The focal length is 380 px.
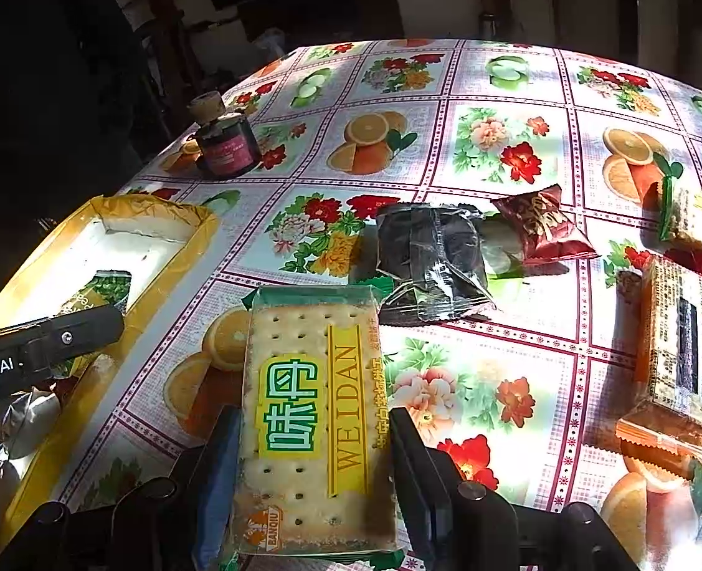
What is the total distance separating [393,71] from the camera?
0.399m

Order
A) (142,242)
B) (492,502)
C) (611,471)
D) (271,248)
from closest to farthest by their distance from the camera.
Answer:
(492,502)
(611,471)
(271,248)
(142,242)

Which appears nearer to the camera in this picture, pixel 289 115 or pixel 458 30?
pixel 289 115

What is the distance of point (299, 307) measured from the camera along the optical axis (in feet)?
0.451

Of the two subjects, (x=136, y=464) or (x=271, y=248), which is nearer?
(x=136, y=464)

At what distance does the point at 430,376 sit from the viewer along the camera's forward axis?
7.27 inches

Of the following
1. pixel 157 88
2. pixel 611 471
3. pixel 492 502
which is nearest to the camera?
pixel 492 502

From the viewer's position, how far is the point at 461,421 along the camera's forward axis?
166 millimetres

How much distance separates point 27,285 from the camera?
0.887ft

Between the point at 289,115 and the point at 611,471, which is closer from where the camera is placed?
the point at 611,471

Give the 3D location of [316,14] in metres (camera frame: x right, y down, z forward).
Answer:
(-0.165, -1.739, 1.988)

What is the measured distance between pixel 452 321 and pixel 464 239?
0.156 feet

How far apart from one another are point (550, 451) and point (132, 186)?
1.642ft

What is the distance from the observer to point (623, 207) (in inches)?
9.14

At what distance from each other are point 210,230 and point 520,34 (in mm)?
2146

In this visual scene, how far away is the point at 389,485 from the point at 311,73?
51.8 cm

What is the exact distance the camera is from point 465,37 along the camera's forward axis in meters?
1.847

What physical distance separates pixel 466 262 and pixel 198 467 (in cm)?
16.5

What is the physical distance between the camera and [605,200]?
24.1 cm

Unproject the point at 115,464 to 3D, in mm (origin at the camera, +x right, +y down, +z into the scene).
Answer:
(-137, 104, 176)

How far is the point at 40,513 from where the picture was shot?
51 mm

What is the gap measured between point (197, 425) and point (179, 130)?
1.536 meters

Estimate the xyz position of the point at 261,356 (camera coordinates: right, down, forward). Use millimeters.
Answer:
(-30, 24, 123)
